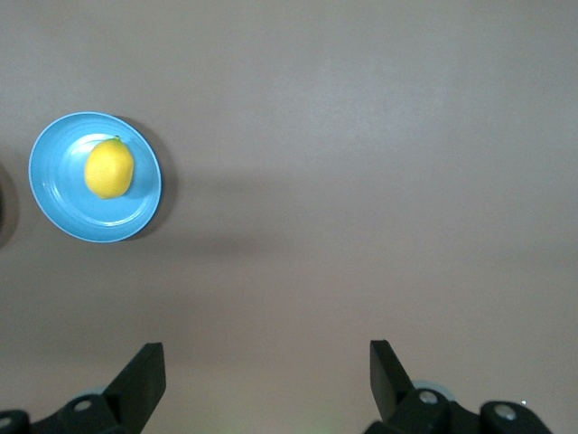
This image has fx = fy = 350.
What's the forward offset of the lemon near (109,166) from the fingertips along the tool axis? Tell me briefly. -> 335 mm forward.
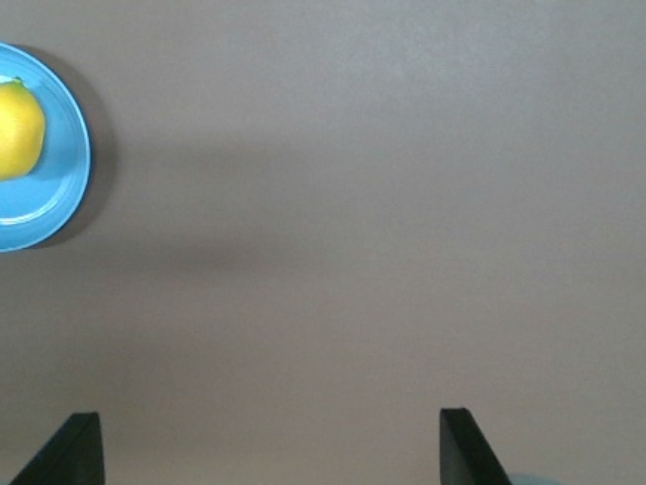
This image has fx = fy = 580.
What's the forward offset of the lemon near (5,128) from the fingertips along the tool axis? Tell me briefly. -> 337 mm forward.
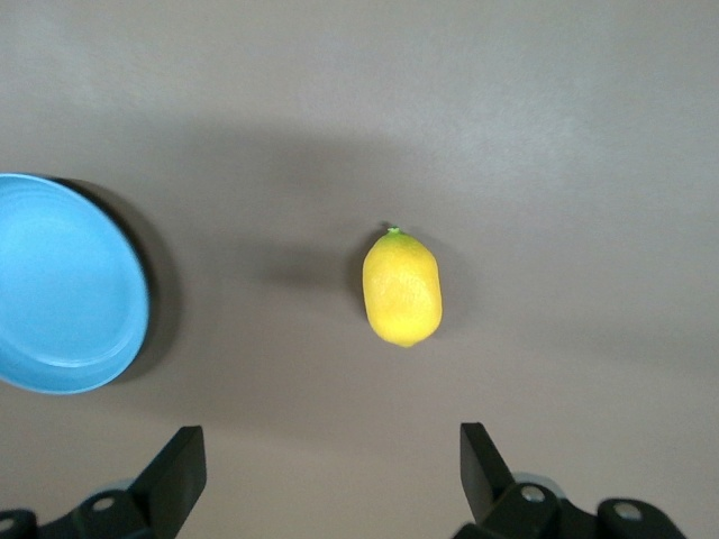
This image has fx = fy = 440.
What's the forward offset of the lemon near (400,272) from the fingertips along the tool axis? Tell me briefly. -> 150 mm forward.
